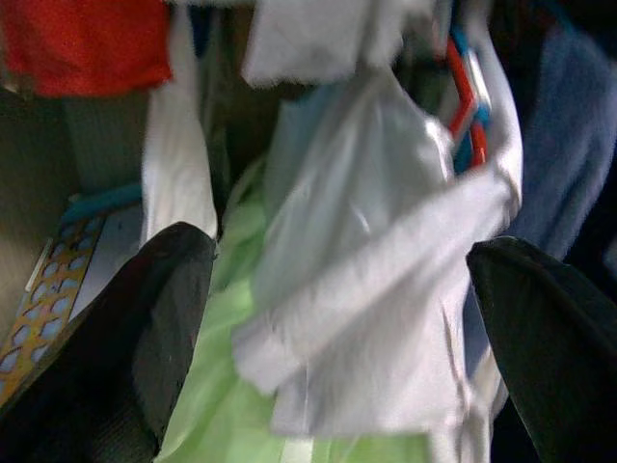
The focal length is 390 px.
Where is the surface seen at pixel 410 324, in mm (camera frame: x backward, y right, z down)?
(-212, 55, 53)

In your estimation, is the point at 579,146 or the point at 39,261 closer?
the point at 579,146

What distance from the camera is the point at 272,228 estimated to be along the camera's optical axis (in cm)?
40.3

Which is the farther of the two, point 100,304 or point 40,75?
point 40,75

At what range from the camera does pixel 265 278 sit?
1.245 feet

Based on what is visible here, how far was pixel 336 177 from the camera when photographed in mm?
330

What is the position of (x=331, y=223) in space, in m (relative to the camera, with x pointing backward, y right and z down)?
(-0.313, 0.017, -0.003)

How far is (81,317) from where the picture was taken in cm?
6.1

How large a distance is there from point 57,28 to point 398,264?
0.586ft

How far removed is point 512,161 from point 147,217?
0.239m

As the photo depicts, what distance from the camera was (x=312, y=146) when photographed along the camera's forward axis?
1.259 ft

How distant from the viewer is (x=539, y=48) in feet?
0.812

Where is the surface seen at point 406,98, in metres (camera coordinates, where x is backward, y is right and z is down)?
(-0.270, 0.067, -0.089)

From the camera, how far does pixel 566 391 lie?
0.066 meters

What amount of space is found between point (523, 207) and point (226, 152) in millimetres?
471

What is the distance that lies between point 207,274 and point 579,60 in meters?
0.250

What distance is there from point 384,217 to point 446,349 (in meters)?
0.089

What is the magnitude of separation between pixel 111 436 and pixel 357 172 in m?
0.264

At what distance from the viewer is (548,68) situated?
0.779 ft

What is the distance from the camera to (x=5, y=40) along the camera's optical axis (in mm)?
161

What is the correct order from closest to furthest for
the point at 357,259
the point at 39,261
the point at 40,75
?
the point at 40,75 → the point at 357,259 → the point at 39,261

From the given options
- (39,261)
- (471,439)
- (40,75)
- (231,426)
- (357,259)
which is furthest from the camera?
(39,261)

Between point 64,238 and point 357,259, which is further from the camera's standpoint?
point 64,238
